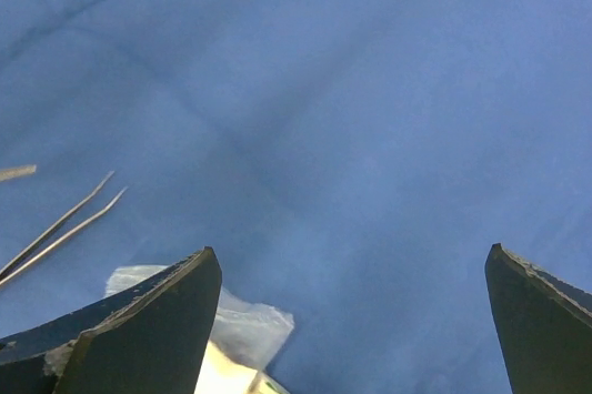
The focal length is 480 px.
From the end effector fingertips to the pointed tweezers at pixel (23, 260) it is 19.8 centimeters.
